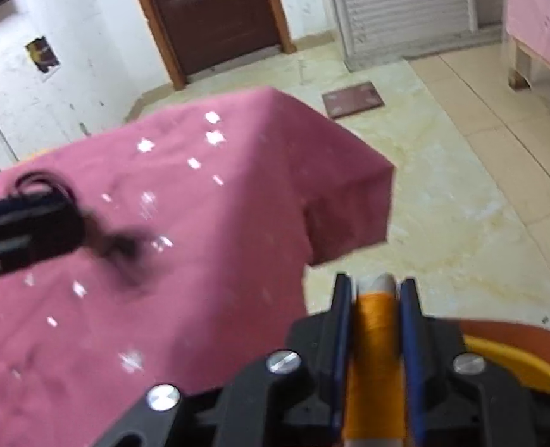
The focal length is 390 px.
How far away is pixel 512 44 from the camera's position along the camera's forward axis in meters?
1.28

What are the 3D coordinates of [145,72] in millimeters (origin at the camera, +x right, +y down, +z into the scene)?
(-988, -1047, 2582)

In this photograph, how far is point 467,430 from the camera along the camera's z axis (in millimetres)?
62

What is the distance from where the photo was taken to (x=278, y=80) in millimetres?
2203

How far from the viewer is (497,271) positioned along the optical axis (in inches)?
35.70

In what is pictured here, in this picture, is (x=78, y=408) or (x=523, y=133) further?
(x=523, y=133)

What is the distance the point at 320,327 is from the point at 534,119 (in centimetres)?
157.7

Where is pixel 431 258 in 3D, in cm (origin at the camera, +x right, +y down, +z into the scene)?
(43.2, 10.2, 102.5)

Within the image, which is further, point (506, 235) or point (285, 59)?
point (285, 59)

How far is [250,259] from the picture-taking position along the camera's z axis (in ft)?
0.70

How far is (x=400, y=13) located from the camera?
1738mm

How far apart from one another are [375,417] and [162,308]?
0.12 meters

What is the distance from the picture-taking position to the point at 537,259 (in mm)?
872

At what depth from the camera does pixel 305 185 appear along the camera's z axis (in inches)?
13.92

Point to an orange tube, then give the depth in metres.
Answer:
(376, 369), 0.098 metres

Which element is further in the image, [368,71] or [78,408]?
[368,71]

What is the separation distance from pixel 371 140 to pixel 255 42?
146.7cm

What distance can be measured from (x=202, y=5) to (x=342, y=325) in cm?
271.3
